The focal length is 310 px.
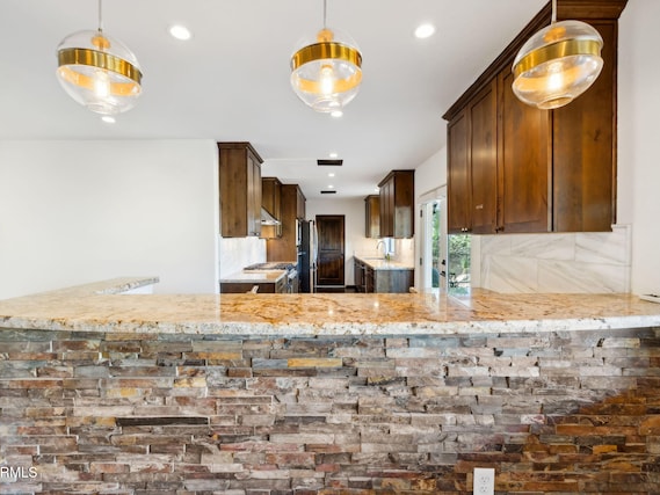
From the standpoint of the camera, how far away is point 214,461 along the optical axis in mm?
1272

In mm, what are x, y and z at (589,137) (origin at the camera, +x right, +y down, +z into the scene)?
(1270, -539, 1563)

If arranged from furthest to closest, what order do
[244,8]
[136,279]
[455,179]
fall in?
[455,179] → [136,279] → [244,8]

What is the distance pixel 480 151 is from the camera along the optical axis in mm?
2211

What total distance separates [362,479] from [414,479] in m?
0.21

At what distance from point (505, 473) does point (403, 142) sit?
315cm

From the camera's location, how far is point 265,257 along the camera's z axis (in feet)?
22.7

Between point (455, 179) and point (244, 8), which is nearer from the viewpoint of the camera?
point (244, 8)

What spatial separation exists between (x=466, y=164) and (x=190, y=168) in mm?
2822

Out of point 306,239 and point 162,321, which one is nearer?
point 162,321

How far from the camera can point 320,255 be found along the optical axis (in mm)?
9020

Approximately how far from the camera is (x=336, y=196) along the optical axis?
27.5 ft

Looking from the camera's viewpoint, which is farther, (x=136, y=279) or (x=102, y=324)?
(x=136, y=279)

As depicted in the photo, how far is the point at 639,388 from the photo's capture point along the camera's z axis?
128cm

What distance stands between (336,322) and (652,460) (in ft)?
4.72

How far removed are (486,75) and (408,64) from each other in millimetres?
515

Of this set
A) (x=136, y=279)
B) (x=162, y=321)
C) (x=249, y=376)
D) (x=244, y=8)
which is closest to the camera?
(x=162, y=321)

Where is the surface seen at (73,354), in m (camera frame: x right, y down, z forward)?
(-1.04, 0.43, 1.25)

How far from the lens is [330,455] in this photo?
1.27m

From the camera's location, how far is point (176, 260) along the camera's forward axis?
11.5ft

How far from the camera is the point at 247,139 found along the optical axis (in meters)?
3.50

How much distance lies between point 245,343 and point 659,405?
168 cm

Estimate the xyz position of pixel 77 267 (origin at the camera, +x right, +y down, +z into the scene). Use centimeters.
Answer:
(-285, 22, 349)
